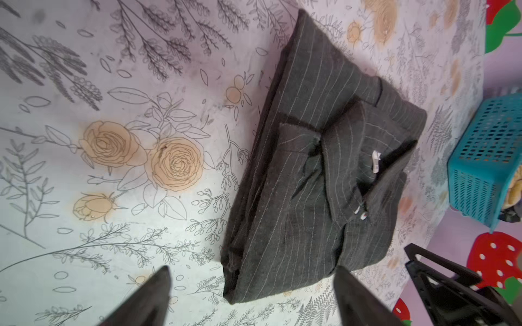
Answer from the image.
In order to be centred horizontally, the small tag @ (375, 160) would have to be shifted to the left.
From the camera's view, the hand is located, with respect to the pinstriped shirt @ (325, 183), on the left.
